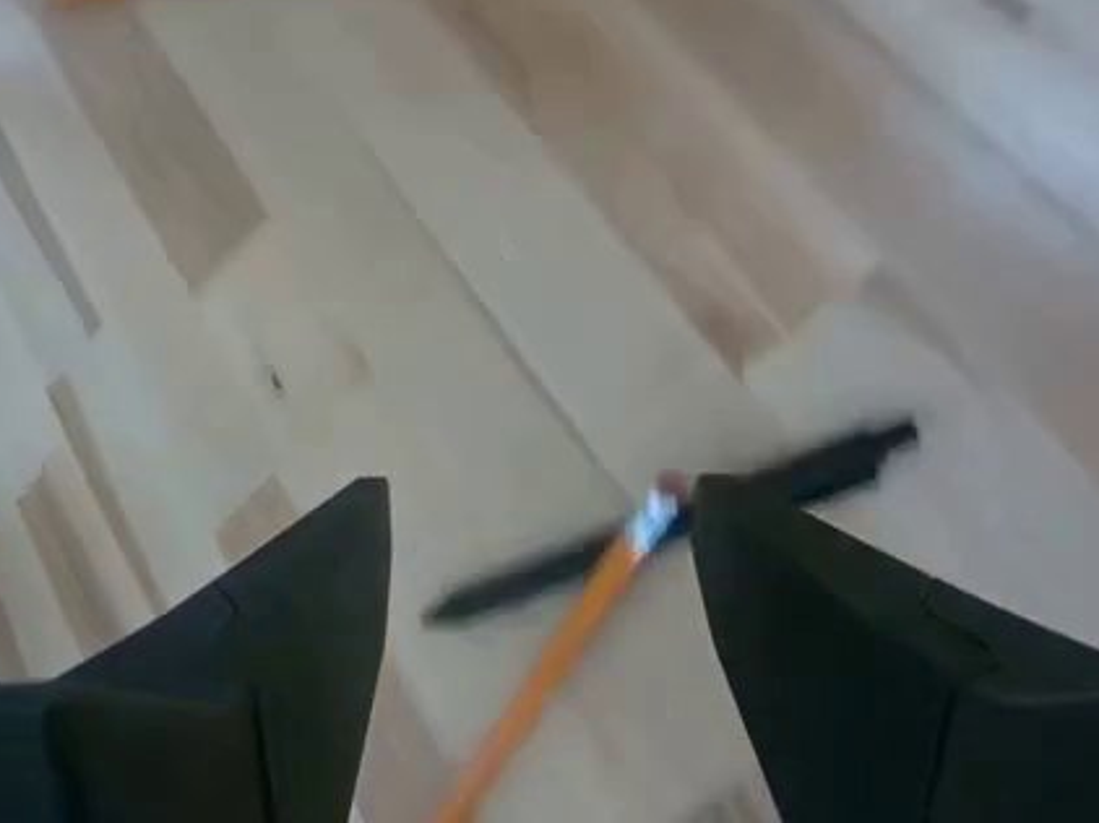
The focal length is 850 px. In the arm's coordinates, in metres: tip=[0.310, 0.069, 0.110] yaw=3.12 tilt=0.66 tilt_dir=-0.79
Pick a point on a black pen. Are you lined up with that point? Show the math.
Black pen: at (670, 535)
Spot straight below the gripper: (739, 468)
Offset right in the picture ≈ -0.017 m
Offset up in the picture ≈ -0.017 m
Picture right, in the arm's axes = (cos(yaw), sin(yaw)) = (cos(3.12), sin(3.12)) = (-1.000, 0.022)
Picture up, in the arm's axes = (-sin(yaw), cos(yaw)) = (-0.022, -1.000)
Move = offset right × picture right + offset up × picture up = -0.017 × (-1.000, 0.022) + (-0.017) × (-0.022, -1.000) = (0.017, 0.017) m
Goal = tip + move = (0.310, 0.069) + (0.017, 0.017) = (0.327, 0.086) m
Length of the move = √(0.017² + 0.017²) = 0.024 m
Lined up (within 0.02 m)? 0.024 ≥ 0.02, so no
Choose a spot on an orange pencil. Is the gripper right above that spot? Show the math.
Orange pencil: at (553, 641)
Spot straight below the gripper: (739, 468)
Offset right in the picture ≈ -0.049 m
Offset up in the picture ≈ -0.048 m
Picture right, in the arm's axes = (cos(yaw), sin(yaw)) = (cos(3.12), sin(3.12)) = (-1.000, 0.022)
Picture up, in the arm's axes = (-sin(yaw), cos(yaw)) = (-0.022, -1.000)
Move = offset right × picture right + offset up × picture up = -0.049 × (-1.000, 0.022) + (-0.048) × (-0.022, -1.000) = (0.050, 0.047) m
Goal = tip + move = (0.310, 0.069) + (0.050, 0.047) = (0.360, 0.116) m
Length of the move = √(0.050² + 0.047²) = 0.069 m
Lined up (within 0.02 m)? 0.069 ≥ 0.02, so no
